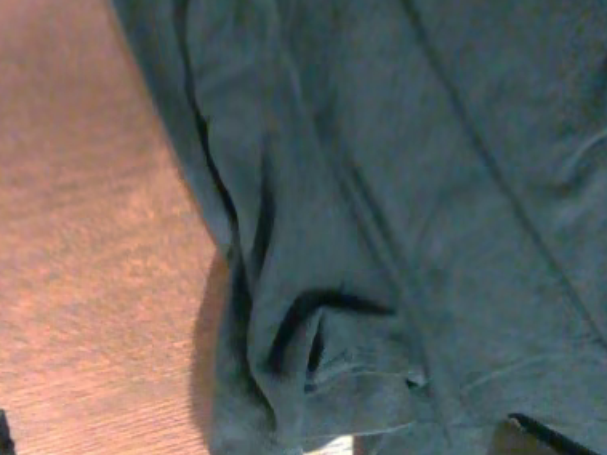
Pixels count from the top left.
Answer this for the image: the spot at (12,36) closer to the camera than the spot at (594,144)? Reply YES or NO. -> YES
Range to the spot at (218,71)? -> 205 millimetres
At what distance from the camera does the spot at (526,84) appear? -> 225 millimetres
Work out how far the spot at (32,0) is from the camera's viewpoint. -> 199 millimetres
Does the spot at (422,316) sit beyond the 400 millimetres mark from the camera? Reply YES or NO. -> NO
